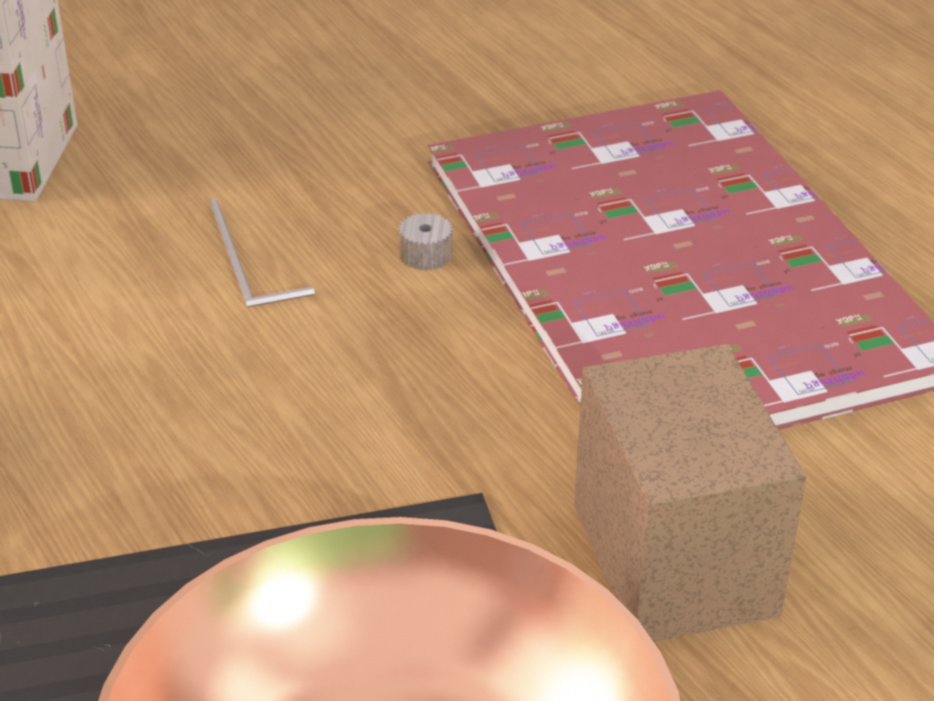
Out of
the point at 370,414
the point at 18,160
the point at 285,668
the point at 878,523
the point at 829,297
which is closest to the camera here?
the point at 285,668

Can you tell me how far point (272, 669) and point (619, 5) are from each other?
1.740 ft

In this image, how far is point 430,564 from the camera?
602mm

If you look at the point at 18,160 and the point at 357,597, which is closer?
the point at 357,597

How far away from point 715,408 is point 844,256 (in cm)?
20.4

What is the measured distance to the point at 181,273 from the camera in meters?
0.791

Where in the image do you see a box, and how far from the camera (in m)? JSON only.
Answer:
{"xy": [686, 491], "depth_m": 0.578}

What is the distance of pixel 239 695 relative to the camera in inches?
22.83

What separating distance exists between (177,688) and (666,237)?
13.31 inches

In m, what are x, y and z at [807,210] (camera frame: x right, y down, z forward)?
(0.161, -0.066, 0.814)

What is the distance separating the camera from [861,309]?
755mm

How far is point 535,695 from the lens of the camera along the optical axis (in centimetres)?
58.3

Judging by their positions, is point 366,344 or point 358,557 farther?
point 366,344

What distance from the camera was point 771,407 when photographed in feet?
2.309

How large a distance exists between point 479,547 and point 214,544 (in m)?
0.115

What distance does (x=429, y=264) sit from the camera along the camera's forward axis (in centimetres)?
79.2

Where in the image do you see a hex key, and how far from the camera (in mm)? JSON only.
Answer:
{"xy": [240, 273], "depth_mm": 785}

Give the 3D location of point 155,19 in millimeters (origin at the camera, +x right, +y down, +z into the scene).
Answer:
(-176, -187, 976)

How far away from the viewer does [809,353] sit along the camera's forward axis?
0.731m
